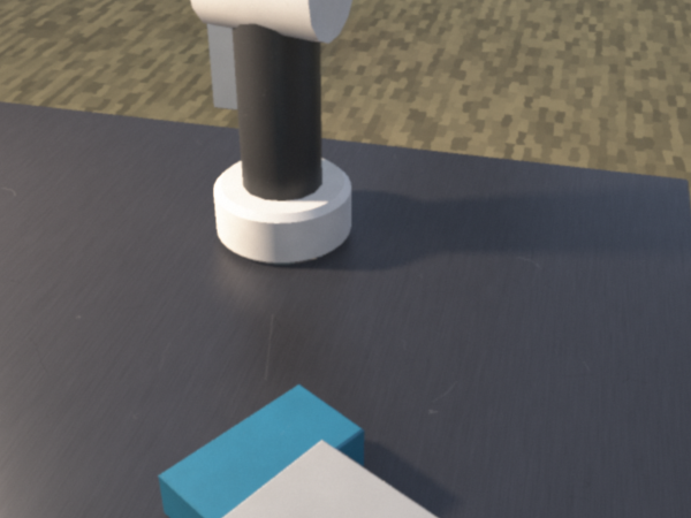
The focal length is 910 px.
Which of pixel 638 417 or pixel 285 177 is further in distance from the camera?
pixel 285 177

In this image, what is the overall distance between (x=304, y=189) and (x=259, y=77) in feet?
0.24

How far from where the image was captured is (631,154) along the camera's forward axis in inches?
80.02

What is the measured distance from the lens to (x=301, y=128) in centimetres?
50.6

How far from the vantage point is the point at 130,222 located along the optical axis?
0.57 metres

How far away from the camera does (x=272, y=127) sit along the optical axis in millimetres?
502

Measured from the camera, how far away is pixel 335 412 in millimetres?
400

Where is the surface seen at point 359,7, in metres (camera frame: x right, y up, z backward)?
(0.044, 0.782, -2.837)

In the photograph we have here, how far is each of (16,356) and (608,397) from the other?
29.7 centimetres

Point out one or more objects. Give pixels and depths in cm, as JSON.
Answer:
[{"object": "block", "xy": [253, 457], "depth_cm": 37.8}]

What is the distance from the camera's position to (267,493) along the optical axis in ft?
0.93

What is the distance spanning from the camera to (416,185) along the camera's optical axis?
0.61 m

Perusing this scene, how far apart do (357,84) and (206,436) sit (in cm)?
200.1

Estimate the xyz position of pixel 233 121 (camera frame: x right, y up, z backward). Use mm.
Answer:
(-267, 327, -2168)

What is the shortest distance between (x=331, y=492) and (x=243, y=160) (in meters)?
0.28

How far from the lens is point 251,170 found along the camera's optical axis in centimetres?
52.4
